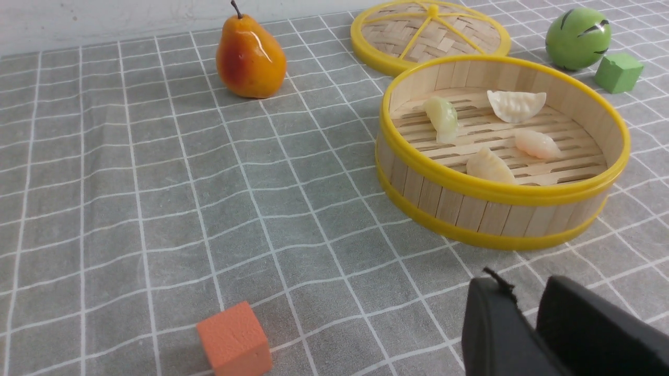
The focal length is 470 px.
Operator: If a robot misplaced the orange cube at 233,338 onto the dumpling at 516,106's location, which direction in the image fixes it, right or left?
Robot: left
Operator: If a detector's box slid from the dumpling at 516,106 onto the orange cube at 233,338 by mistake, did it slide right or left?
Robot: left
